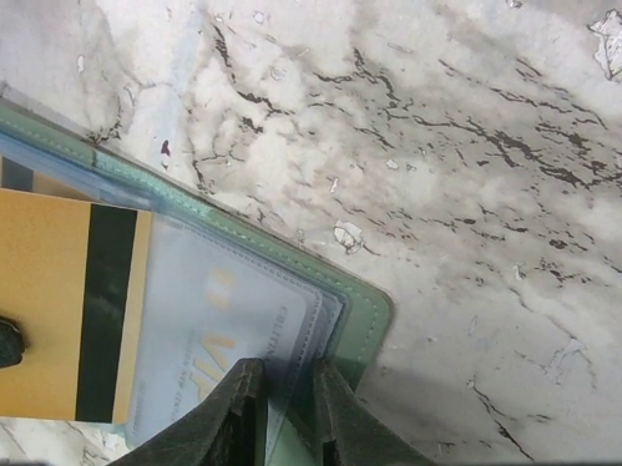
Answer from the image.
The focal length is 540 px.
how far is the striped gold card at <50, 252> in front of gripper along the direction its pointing Approximately 3.4 centimeters.
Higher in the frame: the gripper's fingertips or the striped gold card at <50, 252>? The striped gold card at <50, 252> is higher in the frame.
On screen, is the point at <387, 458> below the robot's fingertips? Yes.
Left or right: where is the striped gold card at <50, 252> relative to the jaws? Easy: left.
